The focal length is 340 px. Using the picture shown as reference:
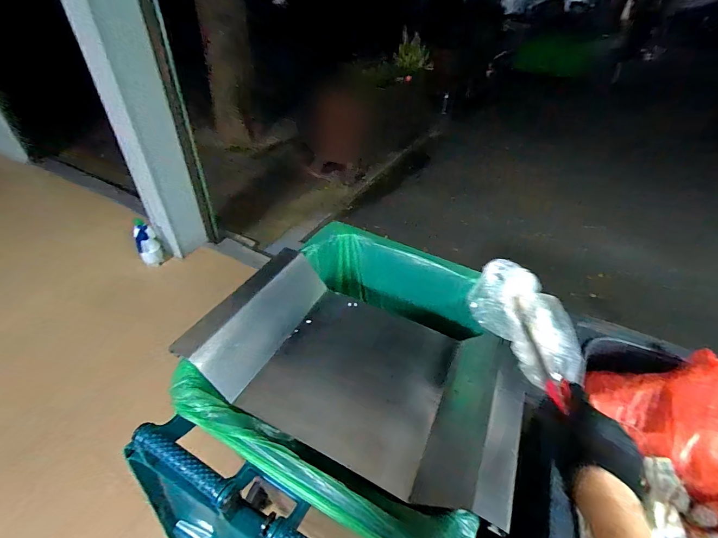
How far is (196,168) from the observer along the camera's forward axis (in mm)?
2101

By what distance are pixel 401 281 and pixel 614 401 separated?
563 millimetres

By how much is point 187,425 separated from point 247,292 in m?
0.295

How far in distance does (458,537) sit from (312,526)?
0.727 meters

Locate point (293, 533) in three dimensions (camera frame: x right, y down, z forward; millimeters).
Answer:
(-82, 333, 434)

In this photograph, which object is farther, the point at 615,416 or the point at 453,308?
the point at 453,308

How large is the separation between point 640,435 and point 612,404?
0.061 metres

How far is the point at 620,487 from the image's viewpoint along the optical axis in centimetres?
33.7

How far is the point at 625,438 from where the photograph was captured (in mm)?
389

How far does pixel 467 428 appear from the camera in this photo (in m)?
0.632

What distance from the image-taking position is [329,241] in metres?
0.966

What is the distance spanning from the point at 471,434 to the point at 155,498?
71.5 centimetres

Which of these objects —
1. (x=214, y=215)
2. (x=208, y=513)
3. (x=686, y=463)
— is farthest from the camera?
(x=214, y=215)

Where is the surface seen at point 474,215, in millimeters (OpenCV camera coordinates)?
(792, -371, 2366)

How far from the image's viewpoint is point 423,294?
1.019m

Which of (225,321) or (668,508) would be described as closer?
(668,508)

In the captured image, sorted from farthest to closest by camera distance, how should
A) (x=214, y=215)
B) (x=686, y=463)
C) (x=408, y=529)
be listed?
1. (x=214, y=215)
2. (x=686, y=463)
3. (x=408, y=529)

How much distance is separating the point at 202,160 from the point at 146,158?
0.324m

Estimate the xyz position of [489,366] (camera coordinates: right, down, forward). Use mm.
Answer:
(273, 205, 721)

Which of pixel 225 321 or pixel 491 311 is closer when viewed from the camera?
pixel 491 311

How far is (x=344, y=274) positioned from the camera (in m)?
1.049

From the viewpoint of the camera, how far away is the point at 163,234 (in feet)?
7.263

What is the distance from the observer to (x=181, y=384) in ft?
1.970
